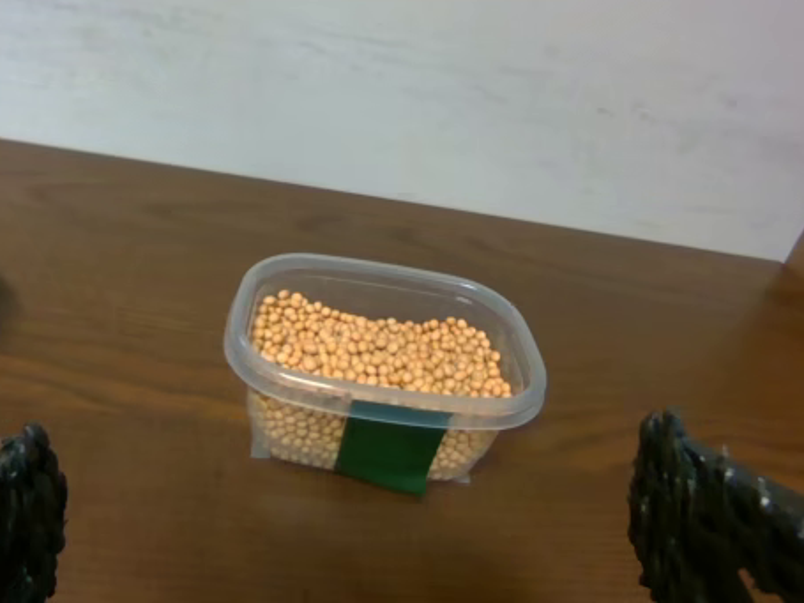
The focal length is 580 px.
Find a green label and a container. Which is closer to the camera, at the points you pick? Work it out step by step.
Green label: pixel (386, 453), depth ≈ 27.7 cm
Container: pixel (299, 400), depth ≈ 24.9 cm
Compare the depths: 24.9 < 27.7
Answer: container
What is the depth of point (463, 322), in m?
0.339
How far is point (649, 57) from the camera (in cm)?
55.7
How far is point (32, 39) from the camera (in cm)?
54.1
